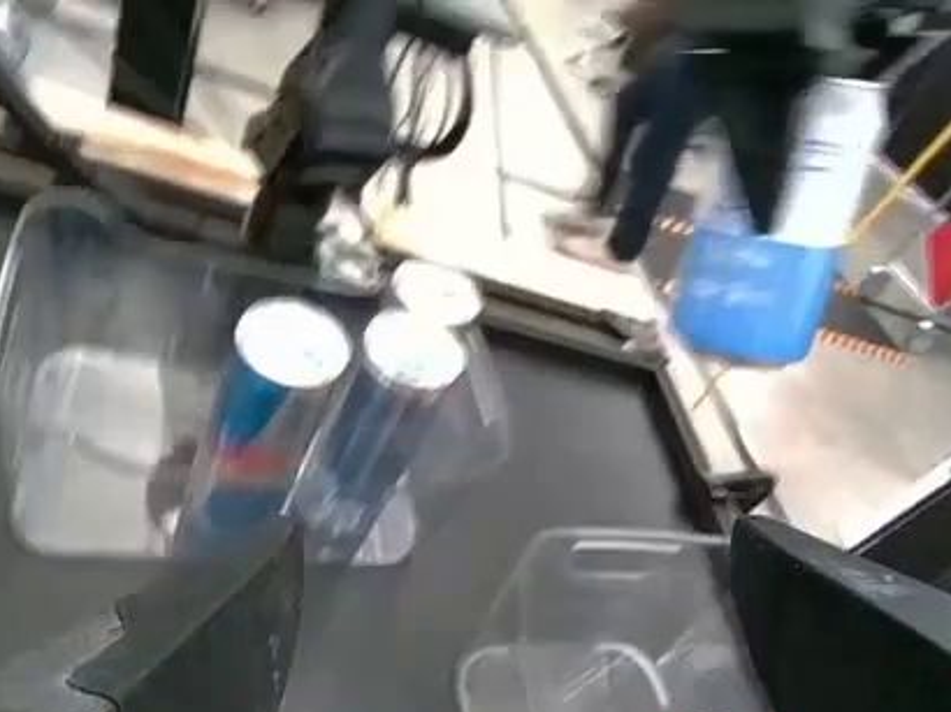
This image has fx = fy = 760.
**Question:** left or right of the jaws: the blue-and-silver soda can at 291,346
**Answer:** left

**Question:** Distance of the blue-and-silver soda can at 291,346 from the lens? A rough figure will do.
**Answer:** approx. 35 centimeters

